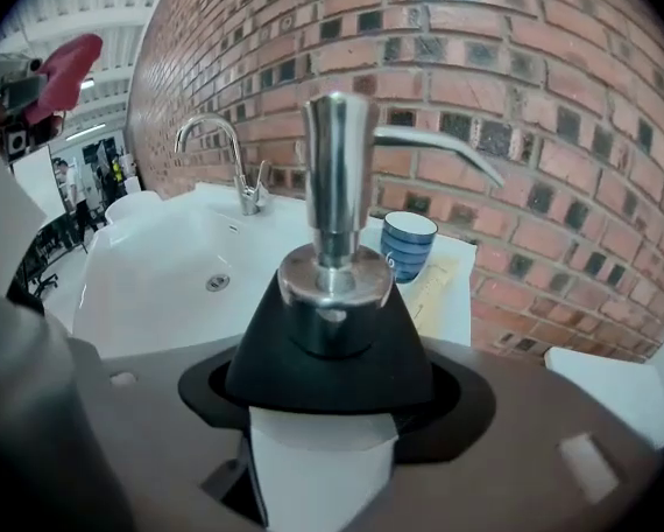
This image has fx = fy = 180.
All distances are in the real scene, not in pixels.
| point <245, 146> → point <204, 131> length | 12.0 inches |
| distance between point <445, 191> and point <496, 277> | 7.9 inches |
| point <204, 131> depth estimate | 19.0 inches |
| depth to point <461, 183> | 8.7 inches |
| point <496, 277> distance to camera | 10.5 inches |
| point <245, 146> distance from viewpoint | 16.5 inches |
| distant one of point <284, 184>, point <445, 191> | Point <284, 184> |
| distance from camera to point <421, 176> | 9.9 inches |
